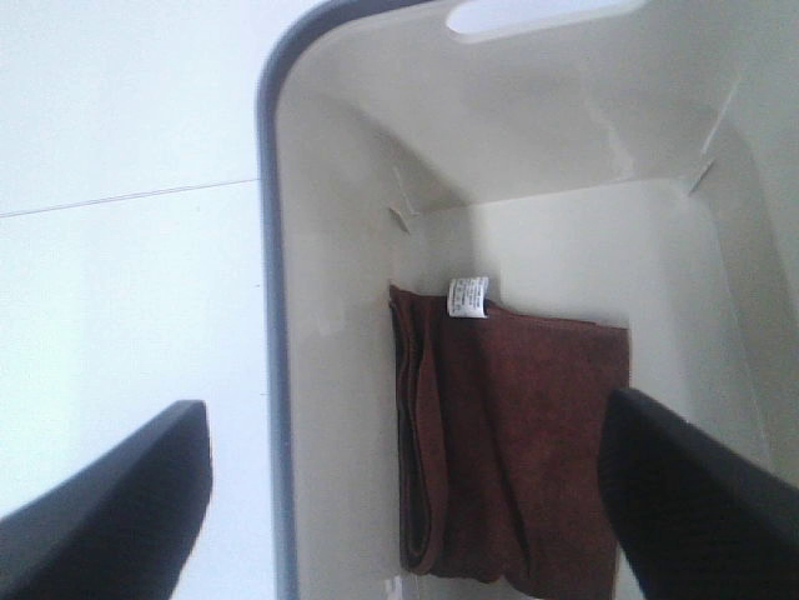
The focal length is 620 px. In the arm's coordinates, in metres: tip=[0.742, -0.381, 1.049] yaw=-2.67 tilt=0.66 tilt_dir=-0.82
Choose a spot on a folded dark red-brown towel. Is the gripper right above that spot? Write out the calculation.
Folded dark red-brown towel: pixel (512, 438)
Going straight down, the gripper lands at: (480, 446)
Offset right in the image ≈ 0.019 m
Offset up in the image ≈ 0.005 m
Image right, in the arm's axes = (cos(yaw), sin(yaw)) = (cos(-2.67), sin(-2.67)) = (-0.891, -0.454)
Image up, in the arm's axes = (-sin(yaw), cos(yaw)) = (0.454, -0.891)
Move = offset right × image right + offset up × image up = 0.019 × (-0.891, -0.454) + 0.005 × (0.454, -0.891) = (-0.015, -0.013) m
New position = tip + move = (0.742, -0.381) + (-0.015, -0.013) = (0.727, -0.394) m
Length of the move = √((-0.015)² + (-0.013)²) = 0.01985 m
Lined up (within 0.02 m)? 0.01985 < 0.02, so yes
